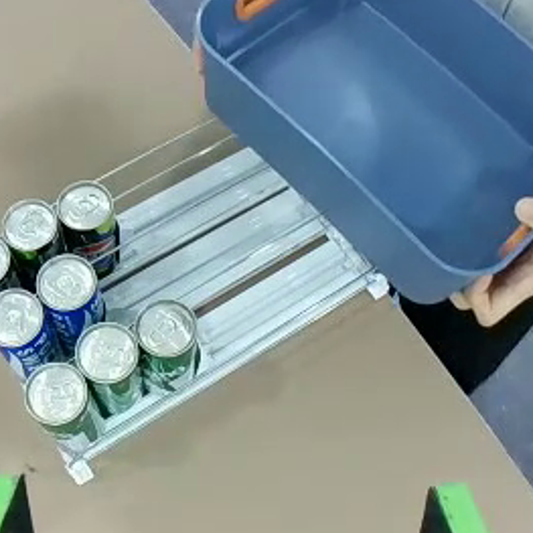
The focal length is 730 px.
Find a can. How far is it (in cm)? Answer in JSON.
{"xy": [108, 345], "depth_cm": 58.6}
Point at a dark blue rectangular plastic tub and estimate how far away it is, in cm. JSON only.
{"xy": [384, 92], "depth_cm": 59.2}
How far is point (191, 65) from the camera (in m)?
0.873
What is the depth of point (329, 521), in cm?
67.2
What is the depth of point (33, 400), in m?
0.568
